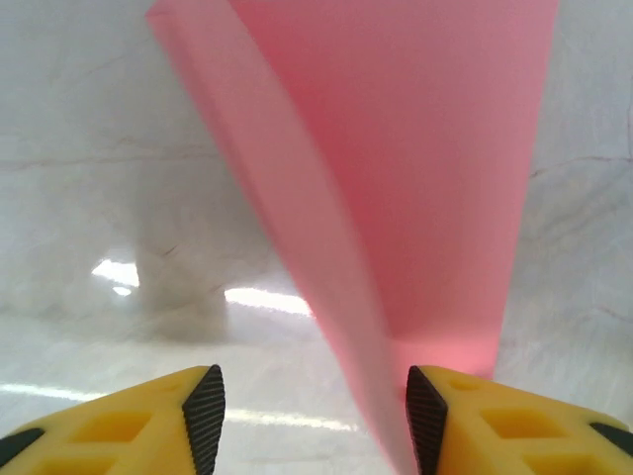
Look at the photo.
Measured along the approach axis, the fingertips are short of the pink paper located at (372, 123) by 0.9 inches.
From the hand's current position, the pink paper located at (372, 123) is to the right.
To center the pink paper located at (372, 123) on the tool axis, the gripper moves 0.5 inches to the right and 2.3 inches up.
